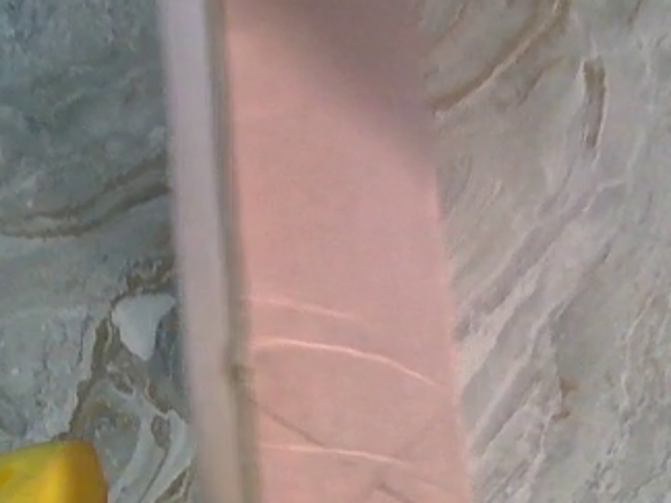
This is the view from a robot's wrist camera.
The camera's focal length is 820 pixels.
* **depth diff pixel (504, 228) - the pink paper box located at (319, 197):** 12.8 centimeters
* **more remote of pixel (218, 116) and pixel (148, 143):** pixel (148, 143)
* **d(the pink paper box located at (319, 197), pixel (92, 392)):** 19.0 centimeters
* **range to pixel (570, 25):** 21.4 centimeters
* **depth separation pixel (663, 197) to pixel (92, 392):** 5.2 centimeters
* **distance camera to pixel (496, 234):** 22.4 centimeters
* **Euclidean pixel (218, 116)–pixel (504, 228):** 14.5 centimeters
